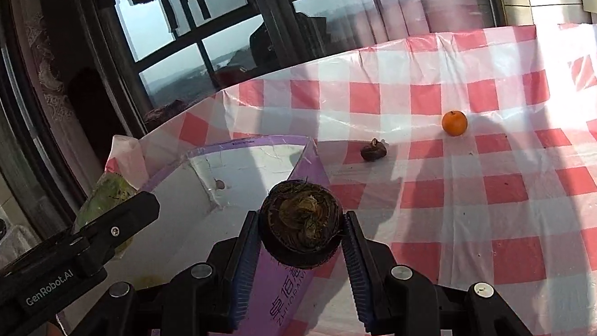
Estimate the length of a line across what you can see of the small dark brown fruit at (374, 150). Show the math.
True size ≈ 4.6 cm
Opposite edges: (363, 160), (385, 142)
Size in the image = √((385 − 363)² + (160 − 142)²) = 28 px
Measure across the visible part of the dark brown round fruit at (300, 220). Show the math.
True size ≈ 3.9 cm
Opposite edges: (297, 268), (303, 179)
Size in the image = √((303 − 297)² + (268 − 179)²) = 89 px
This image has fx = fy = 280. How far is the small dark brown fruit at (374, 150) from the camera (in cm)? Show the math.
Distance = focal length × true size ÷ size in the image = 280 × 4.6 ÷ 28 = 46.0 cm
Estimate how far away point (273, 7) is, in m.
0.520
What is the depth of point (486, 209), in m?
0.266
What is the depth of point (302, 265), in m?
0.108
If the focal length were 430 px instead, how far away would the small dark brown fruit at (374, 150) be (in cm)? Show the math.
Distance = focal length × true size ÷ size in the image = 430 × 4.6 ÷ 28 = 70.6 cm
